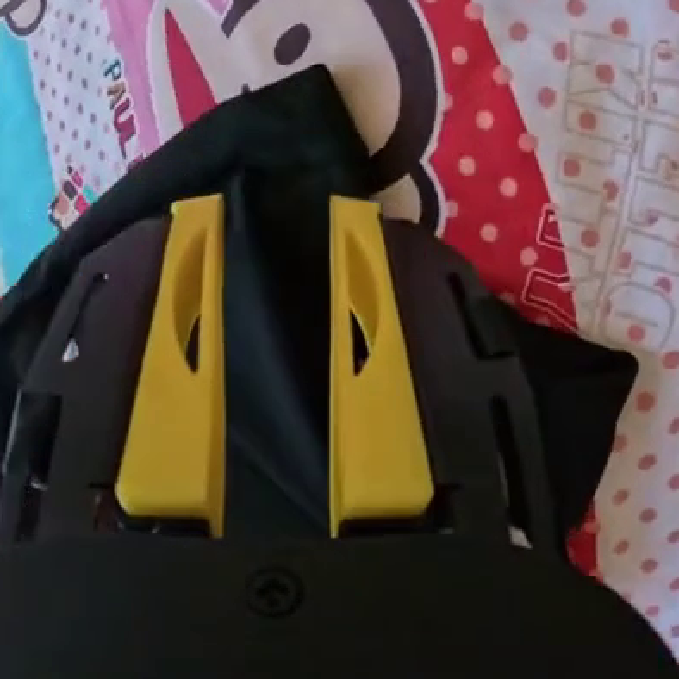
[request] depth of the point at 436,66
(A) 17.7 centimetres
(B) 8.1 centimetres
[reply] (A)
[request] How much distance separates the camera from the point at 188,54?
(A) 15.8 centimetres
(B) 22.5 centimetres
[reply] (B)
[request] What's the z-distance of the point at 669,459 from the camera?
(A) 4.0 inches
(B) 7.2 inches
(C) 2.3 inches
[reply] (B)
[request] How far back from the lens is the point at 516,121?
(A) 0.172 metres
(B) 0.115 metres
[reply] (A)
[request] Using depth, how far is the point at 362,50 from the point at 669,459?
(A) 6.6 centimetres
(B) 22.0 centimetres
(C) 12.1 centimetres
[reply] (B)
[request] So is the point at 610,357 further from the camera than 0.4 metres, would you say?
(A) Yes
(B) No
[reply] (B)
